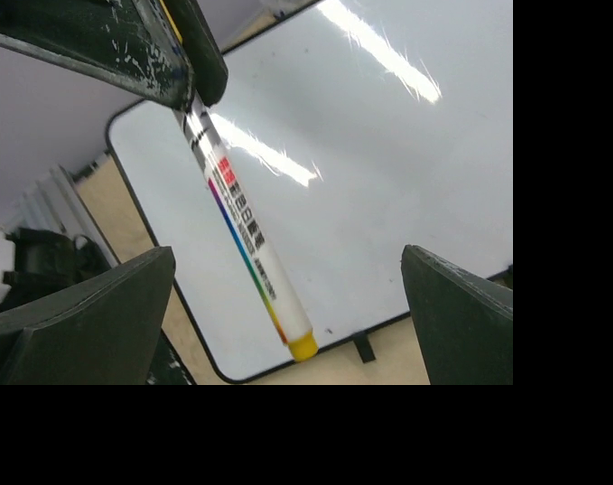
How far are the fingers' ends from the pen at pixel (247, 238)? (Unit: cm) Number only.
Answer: 3.1
